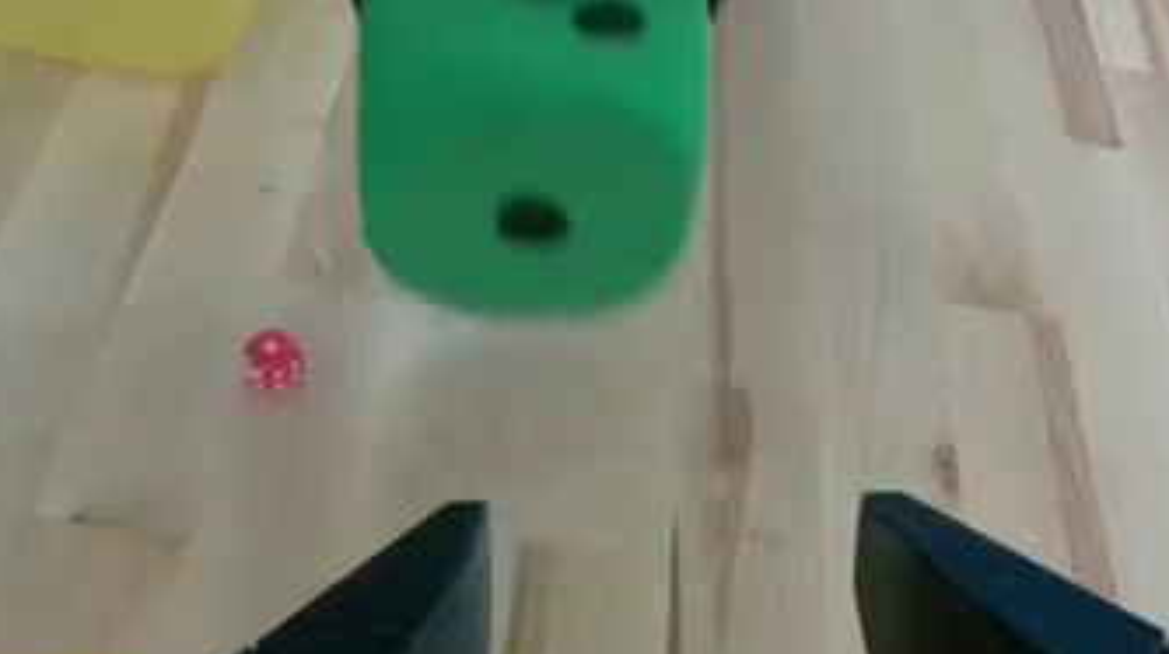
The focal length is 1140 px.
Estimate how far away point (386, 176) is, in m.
0.254
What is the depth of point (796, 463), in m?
0.344
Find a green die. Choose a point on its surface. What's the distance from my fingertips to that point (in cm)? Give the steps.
Where the fingertips would meet: pixel (697, 566), depth ≈ 10.9 cm
Green die: pixel (537, 12), depth ≈ 24.5 cm
Ahead = object depth − fingertip depth = 24.5 − 10.9 = 13.6 cm
Right of the fingertips ≈ -2.1 cm
Down from the fingertips ≈ -9.6 cm
Straight-line distance = √(ahead² + right² + down²) = √(13.6² + (-2.1)² + (-9.6)²) = 16.8 cm
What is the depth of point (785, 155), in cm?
42.5
